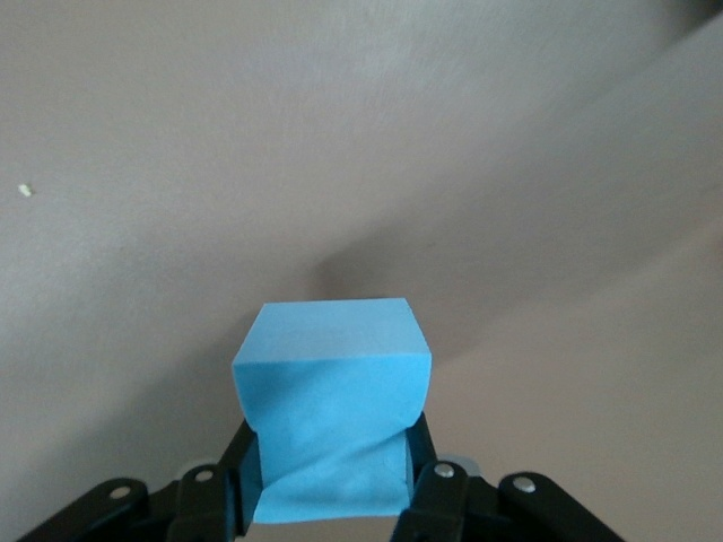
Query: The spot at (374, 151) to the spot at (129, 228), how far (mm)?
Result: 121
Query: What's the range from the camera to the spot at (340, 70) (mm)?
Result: 194
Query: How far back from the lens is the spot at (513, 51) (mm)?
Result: 197
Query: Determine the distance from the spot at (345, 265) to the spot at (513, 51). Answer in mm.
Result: 126
